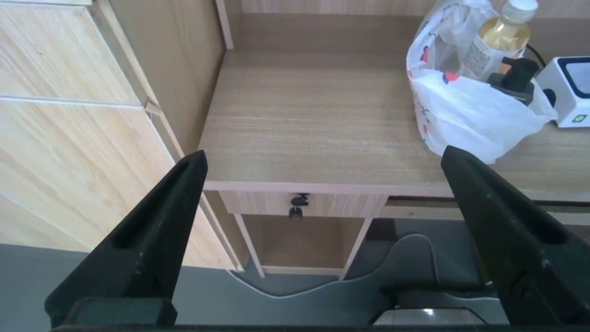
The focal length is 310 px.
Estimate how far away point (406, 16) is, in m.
0.718
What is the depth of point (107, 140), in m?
0.468
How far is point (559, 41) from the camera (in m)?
0.668
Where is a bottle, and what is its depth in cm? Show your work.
Pixel: (502, 37)
Opposite edges: (481, 27), (522, 51)
Size in pixels = sqrt((522 - 481)^2 + (51 - 27)^2) = 48 px
Actual size: about 6.9 cm
Depth = focal length * actual size / size in pixels = 310 * 6.9 / 48 = 44.6 cm
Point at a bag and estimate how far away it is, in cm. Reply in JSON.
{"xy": [472, 118], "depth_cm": 42.3}
